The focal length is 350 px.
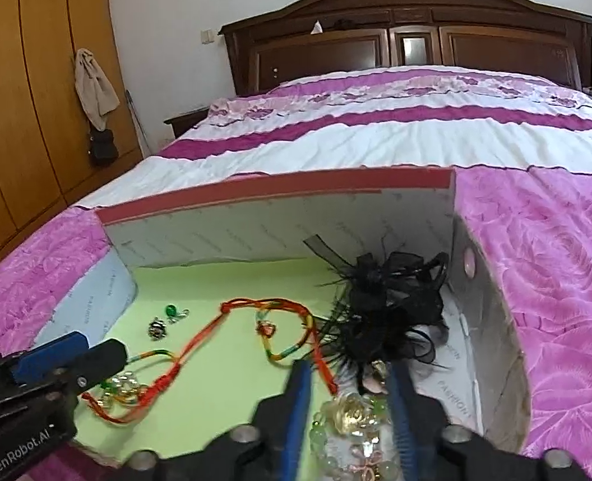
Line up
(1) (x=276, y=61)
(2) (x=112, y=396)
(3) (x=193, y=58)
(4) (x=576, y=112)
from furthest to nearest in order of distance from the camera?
1. (3) (x=193, y=58)
2. (1) (x=276, y=61)
3. (4) (x=576, y=112)
4. (2) (x=112, y=396)

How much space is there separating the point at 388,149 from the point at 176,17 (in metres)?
2.020

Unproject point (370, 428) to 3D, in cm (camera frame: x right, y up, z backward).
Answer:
(3.2, -8.4, -13.5)

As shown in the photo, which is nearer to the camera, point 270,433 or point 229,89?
point 270,433

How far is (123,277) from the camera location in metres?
0.280

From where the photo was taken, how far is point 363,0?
1.445m

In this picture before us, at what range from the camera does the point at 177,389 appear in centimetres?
18.5

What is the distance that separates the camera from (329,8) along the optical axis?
4.968ft

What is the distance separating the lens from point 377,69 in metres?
1.312

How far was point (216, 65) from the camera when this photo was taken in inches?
73.85

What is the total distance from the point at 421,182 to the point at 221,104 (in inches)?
55.69

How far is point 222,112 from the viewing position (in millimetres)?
1274

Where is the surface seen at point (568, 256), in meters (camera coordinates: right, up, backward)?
(0.195, -0.005, -0.192)

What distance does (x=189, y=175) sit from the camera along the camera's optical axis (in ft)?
2.040

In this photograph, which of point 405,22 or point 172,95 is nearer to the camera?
point 405,22

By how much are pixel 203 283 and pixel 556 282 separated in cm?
25.4

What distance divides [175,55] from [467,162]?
2.107 meters

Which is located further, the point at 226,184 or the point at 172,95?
the point at 172,95

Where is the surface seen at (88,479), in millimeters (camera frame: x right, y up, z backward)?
(-127, -128, -135)

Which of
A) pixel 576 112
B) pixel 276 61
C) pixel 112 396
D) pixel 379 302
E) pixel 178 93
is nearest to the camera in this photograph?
pixel 379 302

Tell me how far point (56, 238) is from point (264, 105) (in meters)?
0.935

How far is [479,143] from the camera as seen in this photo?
457 mm

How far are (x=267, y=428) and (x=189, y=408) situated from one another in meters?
0.117
